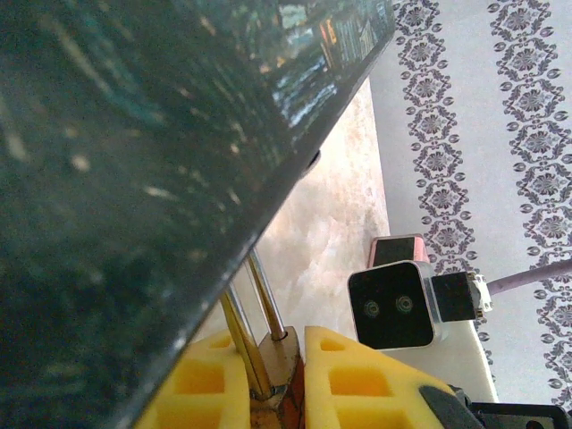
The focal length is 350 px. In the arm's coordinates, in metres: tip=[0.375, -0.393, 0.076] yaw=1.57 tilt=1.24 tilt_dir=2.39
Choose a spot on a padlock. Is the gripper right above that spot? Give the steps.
Padlock: at (284, 351)
Spot straight below the gripper: (283, 345)
Offset right in the image ≈ -0.007 m
Offset up in the image ≈ -0.001 m
Image right, in the arm's axes = (cos(yaw), sin(yaw)) = (cos(1.57), sin(1.57)) = (0.001, 1.000)
Image up, in the arm's axes = (-sin(yaw), cos(yaw)) = (-1.000, 0.001)
Move = offset right * image right + offset up * image up = -0.007 * (0.001, 1.000) + (-0.001) * (-1.000, 0.001) = (0.001, -0.007) m
Goal = tip + move = (0.375, -0.393) + (0.001, -0.007) = (0.376, -0.400) m
Length of the move = sqrt(0.001^2 + (-0.007)^2) = 0.007 m
Lined up (within 0.02 m)? 0.007 < 0.02, so yes
